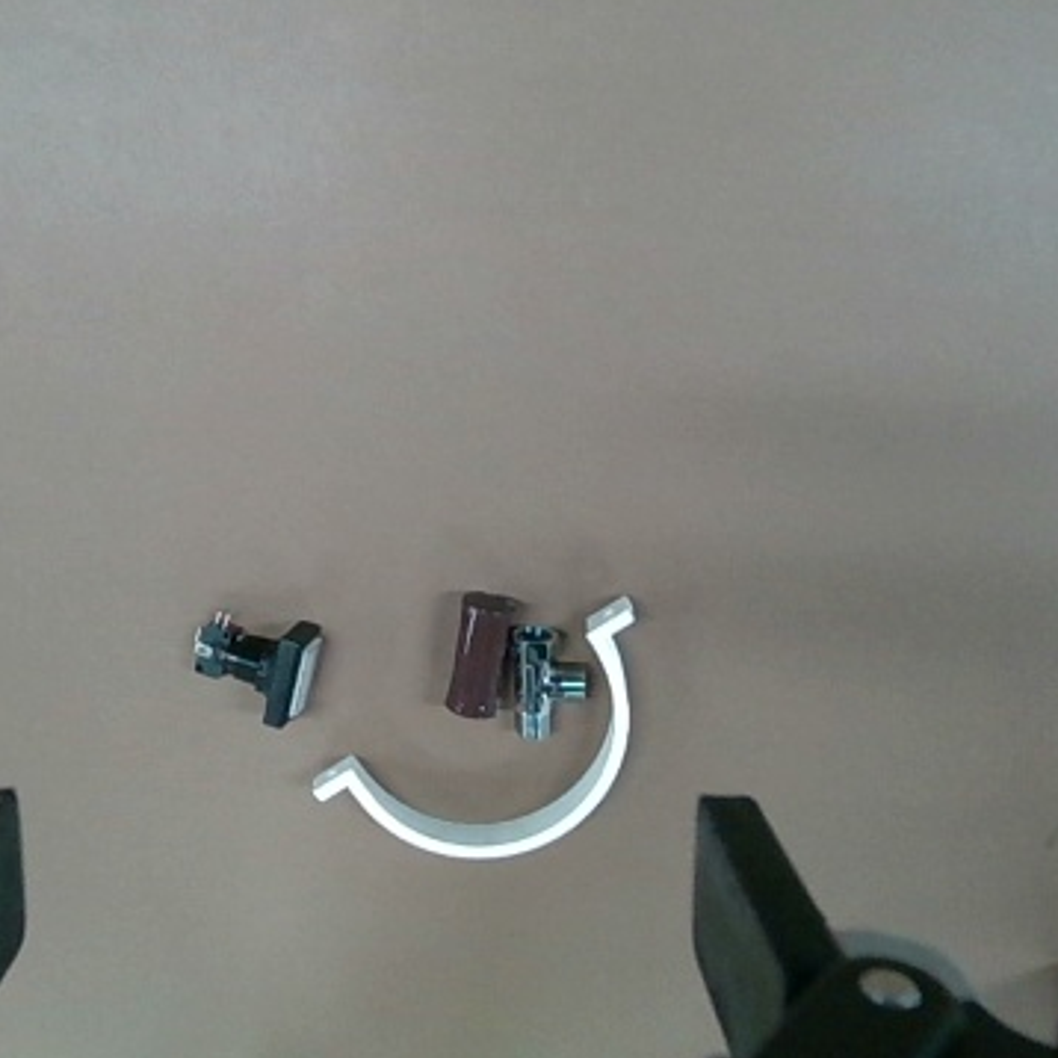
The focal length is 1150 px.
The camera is five hundred ninety-two millimetres above the tabletop.
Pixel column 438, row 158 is zero millimetres above the tabletop.
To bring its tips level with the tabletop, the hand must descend four hundred forty-one millimetres.
